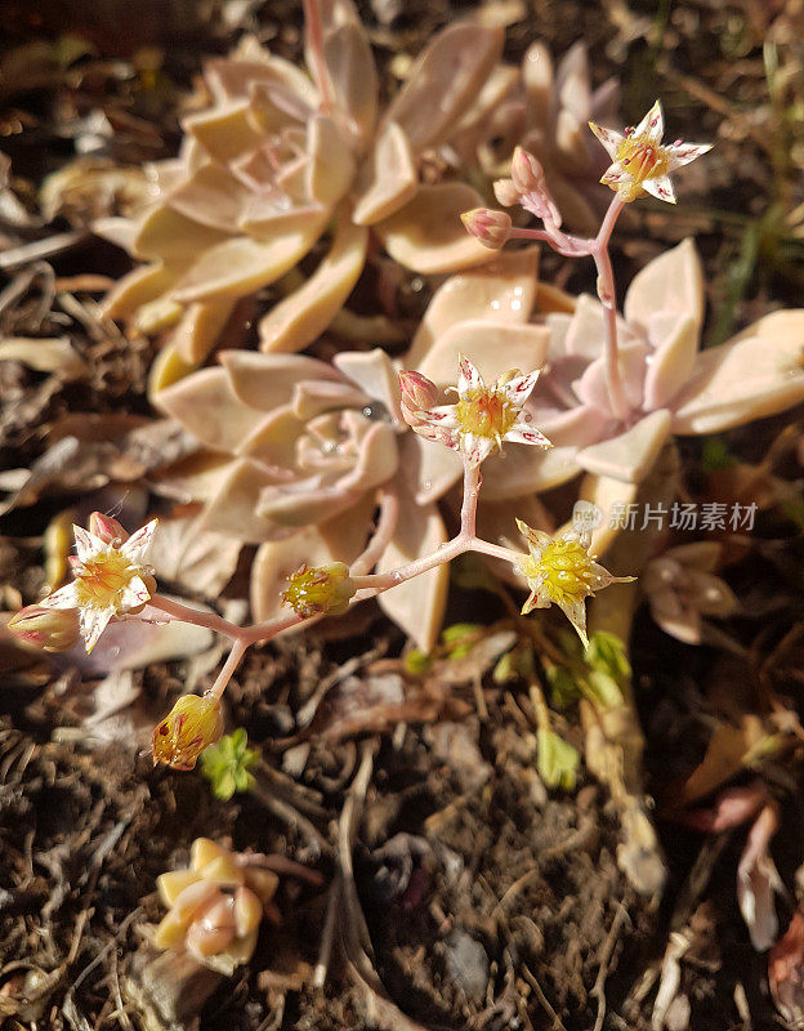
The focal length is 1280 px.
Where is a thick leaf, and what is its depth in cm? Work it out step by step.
Pixel: (245, 264)
Edges: (175, 291), (322, 227)
Size in the image = √((322 − 175)² + (291 − 227)²) = 160 px
Actual size ≈ 4.1 cm
Depth = focal length × actual size / size in the image = 1280 × 4.1 / 160 = 32.8 cm
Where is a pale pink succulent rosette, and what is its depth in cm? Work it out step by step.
Pixel: (307, 471)
Edges: (206, 370), (441, 615)
Size in the image = √((441 − 206)² + (615 − 370)²) = 339 px
Actual size ≈ 8.2 cm
Depth = focal length × actual size / size in the image = 1280 × 8.2 / 339 = 31.0 cm
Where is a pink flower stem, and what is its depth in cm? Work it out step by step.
Pixel: (610, 307)
Edges: (615, 193), (617, 418)
Size in the image = √((617 − 615)² + (418 − 193)²) = 225 px
Actual size ≈ 4.6 cm
Depth = focal length × actual size / size in the image = 1280 × 4.6 / 225 = 26.2 cm
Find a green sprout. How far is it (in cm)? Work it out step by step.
Pixel: (229, 764)
Edges: (222, 800), (239, 727)
Size in the image = √((239 − 222)² + (800 − 727)²) = 75 px
Actual size ≈ 1.7 cm
Depth = focal length × actual size / size in the image = 1280 × 1.7 / 75 = 29.0 cm
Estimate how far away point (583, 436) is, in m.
0.29
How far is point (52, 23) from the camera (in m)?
0.41
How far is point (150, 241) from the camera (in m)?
0.34
